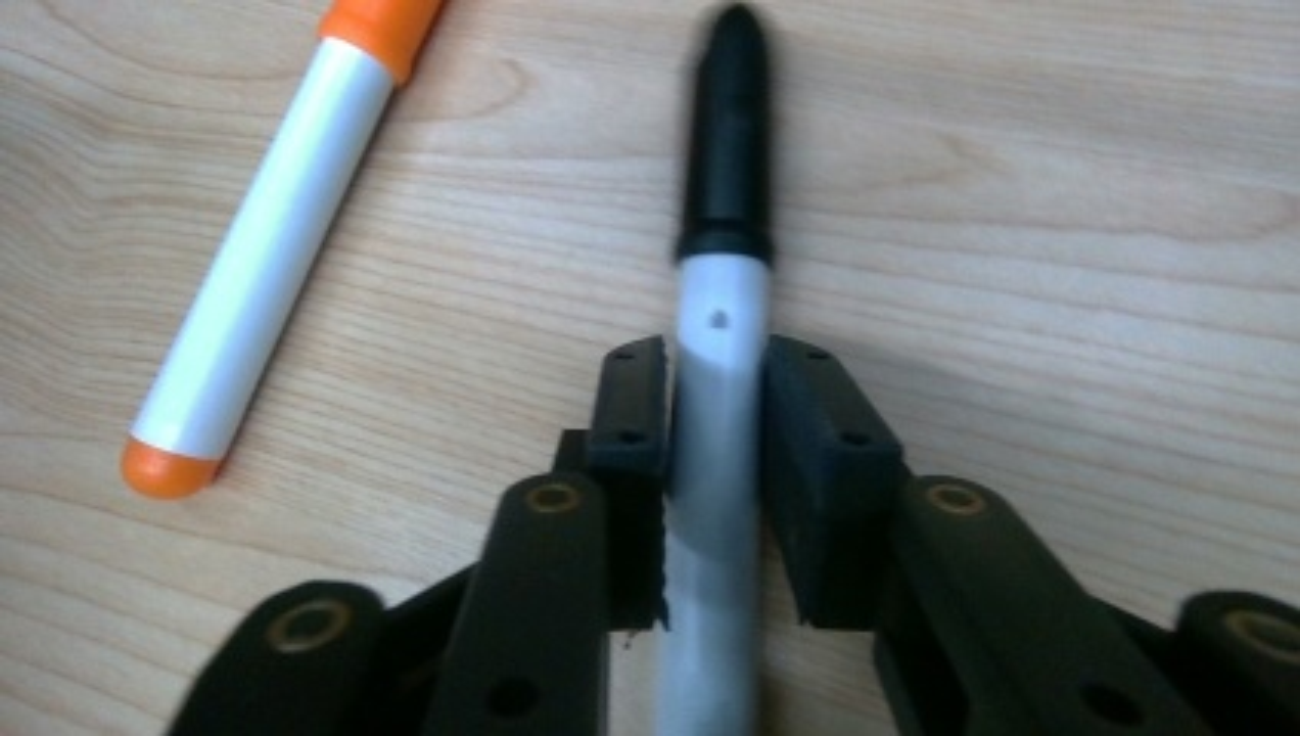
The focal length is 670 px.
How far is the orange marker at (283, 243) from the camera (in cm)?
12.0
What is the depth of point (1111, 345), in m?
0.106
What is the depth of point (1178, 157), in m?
0.109
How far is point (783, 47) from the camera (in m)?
0.125
